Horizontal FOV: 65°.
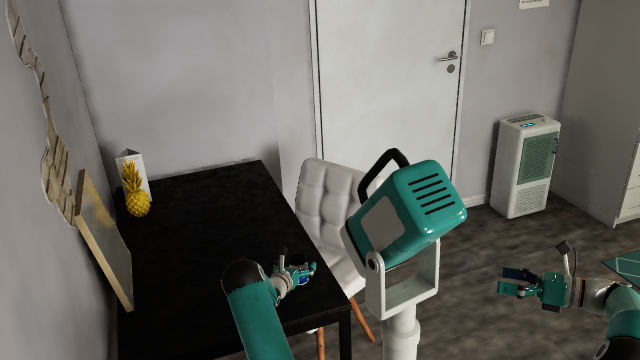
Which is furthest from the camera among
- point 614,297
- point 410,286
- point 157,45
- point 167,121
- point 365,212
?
point 167,121

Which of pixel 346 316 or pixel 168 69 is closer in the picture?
pixel 346 316

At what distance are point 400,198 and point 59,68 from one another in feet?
4.77

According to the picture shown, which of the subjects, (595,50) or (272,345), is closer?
(272,345)

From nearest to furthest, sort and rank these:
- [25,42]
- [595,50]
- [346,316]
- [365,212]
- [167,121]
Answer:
[365,212]
[25,42]
[346,316]
[167,121]
[595,50]

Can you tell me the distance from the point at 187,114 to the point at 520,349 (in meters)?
1.85

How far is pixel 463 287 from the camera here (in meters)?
2.66

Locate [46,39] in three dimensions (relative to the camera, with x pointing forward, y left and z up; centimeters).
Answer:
(151.0, 82.3, 42.3)

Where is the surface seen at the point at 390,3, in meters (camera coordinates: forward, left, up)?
(2.549, -0.358, 0.896)

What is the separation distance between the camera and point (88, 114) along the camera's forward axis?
2113 mm

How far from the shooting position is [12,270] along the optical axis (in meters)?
0.79

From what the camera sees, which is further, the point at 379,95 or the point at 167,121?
the point at 379,95

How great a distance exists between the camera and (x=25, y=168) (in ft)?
3.24

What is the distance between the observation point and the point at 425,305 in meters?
2.55

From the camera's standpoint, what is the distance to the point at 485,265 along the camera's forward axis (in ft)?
9.22

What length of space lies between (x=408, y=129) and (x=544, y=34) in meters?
1.00

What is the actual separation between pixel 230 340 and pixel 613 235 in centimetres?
257.0

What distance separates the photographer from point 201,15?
2132 mm

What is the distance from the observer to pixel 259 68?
231.7 centimetres

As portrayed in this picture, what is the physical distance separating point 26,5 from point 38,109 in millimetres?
328

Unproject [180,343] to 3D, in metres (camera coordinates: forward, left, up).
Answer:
(1.398, 0.389, -0.455)

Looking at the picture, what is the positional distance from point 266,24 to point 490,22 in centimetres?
134.4

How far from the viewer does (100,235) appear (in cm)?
147.3
